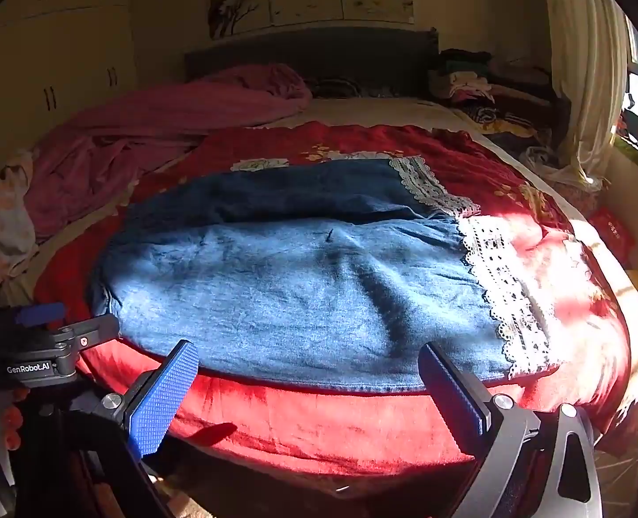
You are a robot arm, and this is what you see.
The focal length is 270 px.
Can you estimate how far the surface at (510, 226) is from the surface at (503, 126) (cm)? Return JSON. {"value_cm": 154.9}
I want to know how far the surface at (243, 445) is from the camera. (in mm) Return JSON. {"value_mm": 164}
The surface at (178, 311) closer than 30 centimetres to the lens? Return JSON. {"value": true}
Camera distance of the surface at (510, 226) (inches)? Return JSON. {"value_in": 11.5}
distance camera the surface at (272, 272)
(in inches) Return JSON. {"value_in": 9.8}
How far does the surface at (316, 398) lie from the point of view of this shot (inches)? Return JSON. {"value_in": 6.9}
